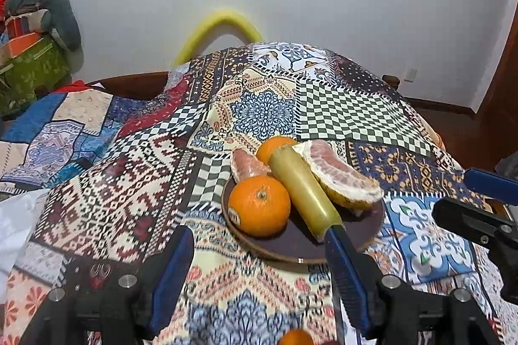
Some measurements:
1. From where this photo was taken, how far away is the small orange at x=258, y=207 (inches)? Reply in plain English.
Seen from the camera, the small orange at x=258, y=207 lies at a depth of 9.5 inches.
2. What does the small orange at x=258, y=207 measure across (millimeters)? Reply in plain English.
The small orange at x=258, y=207 has a width of 61 millimeters.
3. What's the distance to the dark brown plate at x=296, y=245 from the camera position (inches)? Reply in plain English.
The estimated depth of the dark brown plate at x=296, y=245 from the camera is 9.9 inches.
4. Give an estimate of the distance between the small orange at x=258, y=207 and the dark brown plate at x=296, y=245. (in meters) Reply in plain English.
The direct distance between the small orange at x=258, y=207 and the dark brown plate at x=296, y=245 works out to 0.057 meters.
